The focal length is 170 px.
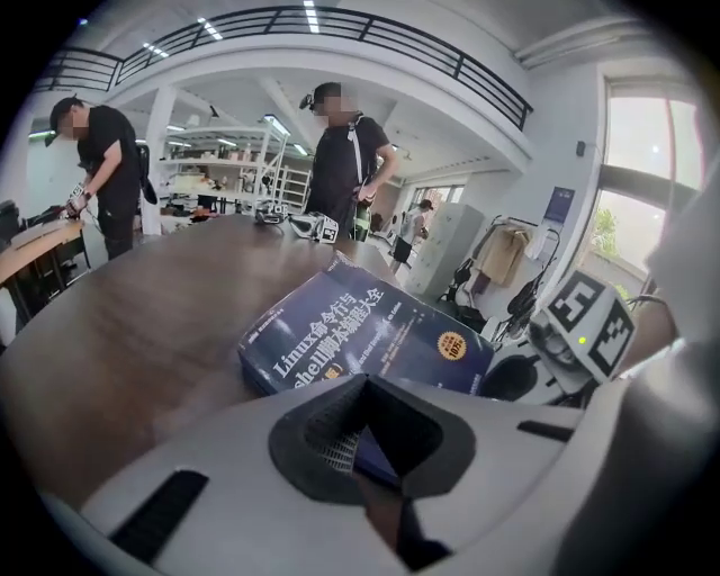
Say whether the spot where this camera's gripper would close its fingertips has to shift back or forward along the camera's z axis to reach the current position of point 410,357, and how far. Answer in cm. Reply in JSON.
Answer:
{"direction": "forward", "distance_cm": 6.8}

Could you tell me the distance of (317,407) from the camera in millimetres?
67

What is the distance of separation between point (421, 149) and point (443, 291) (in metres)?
3.117

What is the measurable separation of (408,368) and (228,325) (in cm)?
25.2

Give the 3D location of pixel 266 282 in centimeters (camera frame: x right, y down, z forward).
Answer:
(-20.1, -1.3, 32.7)

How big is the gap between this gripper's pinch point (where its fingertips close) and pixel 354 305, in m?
0.103

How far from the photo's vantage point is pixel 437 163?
3417mm

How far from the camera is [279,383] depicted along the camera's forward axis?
5.74 inches

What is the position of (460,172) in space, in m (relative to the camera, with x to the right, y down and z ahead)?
(2.135, -2.546, 2.968)

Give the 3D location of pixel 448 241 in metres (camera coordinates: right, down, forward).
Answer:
(1.429, -0.803, 2.604)

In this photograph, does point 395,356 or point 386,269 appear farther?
point 386,269

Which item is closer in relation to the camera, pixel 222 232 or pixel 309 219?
pixel 222 232

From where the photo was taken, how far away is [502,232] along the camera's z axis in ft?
5.412

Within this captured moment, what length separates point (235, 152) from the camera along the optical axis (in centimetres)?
148.2

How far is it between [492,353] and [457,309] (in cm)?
237.8

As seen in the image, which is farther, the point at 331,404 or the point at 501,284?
the point at 501,284

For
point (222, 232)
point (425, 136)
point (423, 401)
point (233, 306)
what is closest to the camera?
point (423, 401)

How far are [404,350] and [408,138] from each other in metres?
4.120

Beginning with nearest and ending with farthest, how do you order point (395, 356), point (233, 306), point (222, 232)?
point (395, 356)
point (233, 306)
point (222, 232)

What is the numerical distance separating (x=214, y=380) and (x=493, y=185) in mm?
3709

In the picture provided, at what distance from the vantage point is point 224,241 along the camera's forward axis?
430mm

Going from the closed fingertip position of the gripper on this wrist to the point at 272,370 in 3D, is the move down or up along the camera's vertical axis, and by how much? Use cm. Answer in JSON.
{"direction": "down", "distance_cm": 3.0}

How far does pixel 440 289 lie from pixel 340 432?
10.433ft

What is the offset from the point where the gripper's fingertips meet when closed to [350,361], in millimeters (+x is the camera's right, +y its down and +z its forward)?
(-21, 23, 60)

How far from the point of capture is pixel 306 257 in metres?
0.503

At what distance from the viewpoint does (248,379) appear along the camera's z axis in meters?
0.160

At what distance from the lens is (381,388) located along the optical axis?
8.8 centimetres
